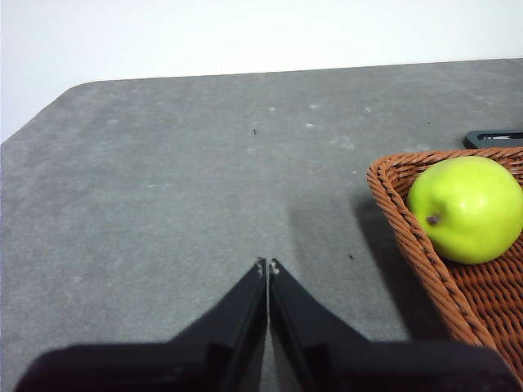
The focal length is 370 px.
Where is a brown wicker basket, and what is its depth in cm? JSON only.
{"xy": [409, 237], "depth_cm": 21.7}
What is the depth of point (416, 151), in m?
0.440
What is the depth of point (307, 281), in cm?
27.7
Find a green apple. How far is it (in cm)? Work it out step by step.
Location: (466, 208)
Edges: (439, 160), (502, 253)
Apparent span = sqrt((502 - 439)^2 + (253 - 160)^2) = 112 px
Physical span ≈ 7.2 cm
Distance from the camera = focal length * physical span / apparent span = 370 * 7.2 / 112 = 23.8 cm
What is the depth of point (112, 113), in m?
0.574
